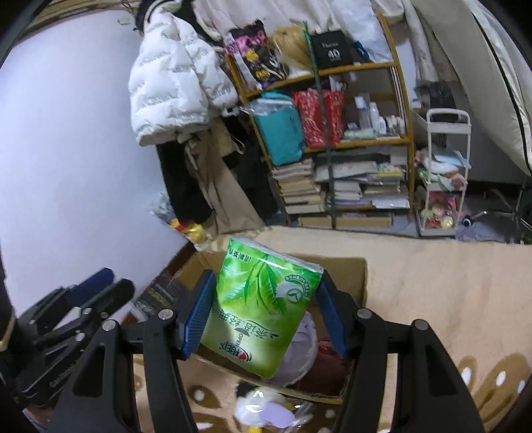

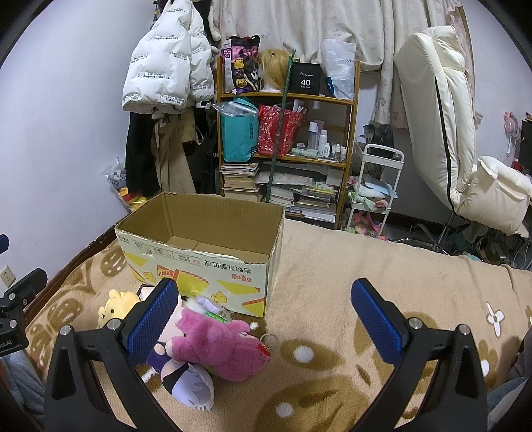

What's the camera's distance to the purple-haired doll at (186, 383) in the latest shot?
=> I'd say 0.148 m.
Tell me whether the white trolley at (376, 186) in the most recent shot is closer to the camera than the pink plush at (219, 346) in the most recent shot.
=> no
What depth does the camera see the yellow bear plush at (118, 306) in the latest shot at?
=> Somewhere near 0.197 m.
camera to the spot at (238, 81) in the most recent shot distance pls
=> Roughly 0.835 m.
